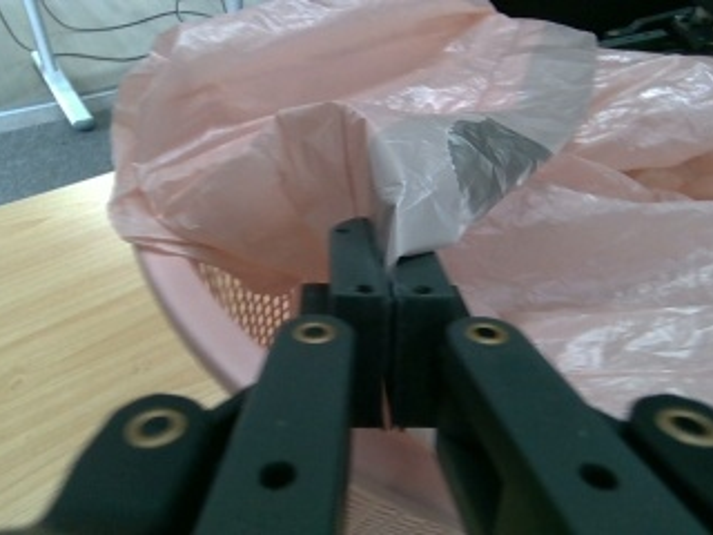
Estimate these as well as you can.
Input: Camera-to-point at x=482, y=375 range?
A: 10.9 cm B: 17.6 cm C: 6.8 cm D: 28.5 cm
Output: C: 6.8 cm
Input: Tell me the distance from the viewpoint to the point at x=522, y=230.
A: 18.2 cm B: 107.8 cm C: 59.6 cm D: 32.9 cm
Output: A: 18.2 cm
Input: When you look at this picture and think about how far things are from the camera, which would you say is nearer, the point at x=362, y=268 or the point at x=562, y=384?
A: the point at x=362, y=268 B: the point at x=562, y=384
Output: B: the point at x=562, y=384
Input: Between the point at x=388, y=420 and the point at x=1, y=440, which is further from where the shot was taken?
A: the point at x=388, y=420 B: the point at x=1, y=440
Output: B: the point at x=1, y=440
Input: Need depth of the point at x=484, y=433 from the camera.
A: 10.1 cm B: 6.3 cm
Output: B: 6.3 cm
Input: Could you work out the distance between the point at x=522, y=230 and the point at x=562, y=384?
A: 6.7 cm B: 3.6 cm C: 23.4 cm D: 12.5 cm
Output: D: 12.5 cm
